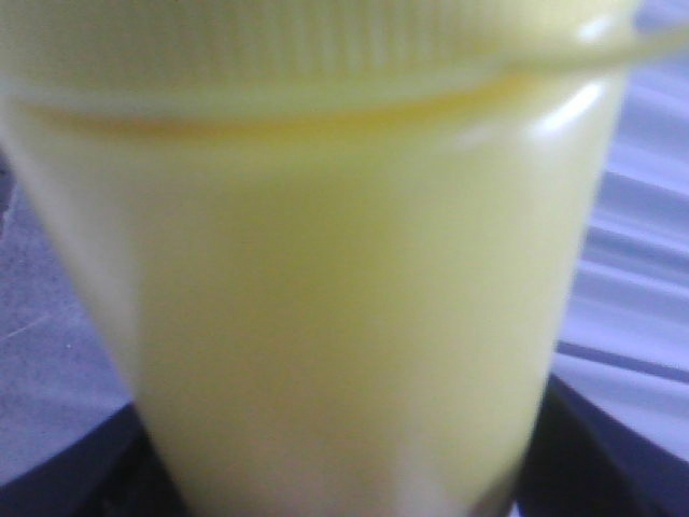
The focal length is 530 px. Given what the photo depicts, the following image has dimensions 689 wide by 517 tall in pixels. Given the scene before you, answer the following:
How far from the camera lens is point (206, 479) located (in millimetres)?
69

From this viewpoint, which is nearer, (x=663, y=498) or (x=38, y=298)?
(x=663, y=498)

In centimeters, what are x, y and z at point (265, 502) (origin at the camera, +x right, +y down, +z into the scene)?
(-0.9, 3.1, 6.5)

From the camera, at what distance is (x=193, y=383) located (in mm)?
96

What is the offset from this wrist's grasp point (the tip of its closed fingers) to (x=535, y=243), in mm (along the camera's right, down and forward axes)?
(49, -33, 27)

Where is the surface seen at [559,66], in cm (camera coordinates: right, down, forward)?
(6.0, -5.0, 14.7)

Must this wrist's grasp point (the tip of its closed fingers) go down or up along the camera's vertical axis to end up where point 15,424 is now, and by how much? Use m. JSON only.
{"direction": "down", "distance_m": 0.067}

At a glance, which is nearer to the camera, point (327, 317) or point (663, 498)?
point (663, 498)

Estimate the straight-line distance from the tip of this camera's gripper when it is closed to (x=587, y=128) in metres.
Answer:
0.098

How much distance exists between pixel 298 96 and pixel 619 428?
0.222ft

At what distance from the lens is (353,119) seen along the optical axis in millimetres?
82

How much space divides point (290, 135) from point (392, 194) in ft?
0.061

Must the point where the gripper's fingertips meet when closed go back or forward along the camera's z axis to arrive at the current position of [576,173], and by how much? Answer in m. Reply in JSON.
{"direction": "forward", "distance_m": 0.041}

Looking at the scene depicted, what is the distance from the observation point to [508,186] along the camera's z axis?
13.7 centimetres

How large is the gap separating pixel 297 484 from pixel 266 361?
0.027m

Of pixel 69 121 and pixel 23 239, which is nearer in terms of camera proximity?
pixel 69 121

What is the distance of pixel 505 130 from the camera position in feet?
0.451

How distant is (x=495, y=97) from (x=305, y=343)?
0.265 feet

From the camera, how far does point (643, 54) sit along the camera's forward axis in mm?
216

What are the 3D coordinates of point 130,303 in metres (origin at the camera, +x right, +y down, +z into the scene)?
(-0.036, 0.010, 0.090)

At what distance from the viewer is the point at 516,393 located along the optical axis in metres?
0.086

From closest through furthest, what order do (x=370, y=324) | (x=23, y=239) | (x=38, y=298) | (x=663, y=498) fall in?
(x=663, y=498) < (x=370, y=324) < (x=23, y=239) < (x=38, y=298)

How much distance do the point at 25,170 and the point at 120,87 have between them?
35 millimetres

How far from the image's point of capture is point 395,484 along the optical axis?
9.9cm

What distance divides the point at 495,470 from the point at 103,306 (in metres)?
0.064

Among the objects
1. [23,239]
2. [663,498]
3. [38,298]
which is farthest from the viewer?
[38,298]

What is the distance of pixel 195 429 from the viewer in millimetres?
93
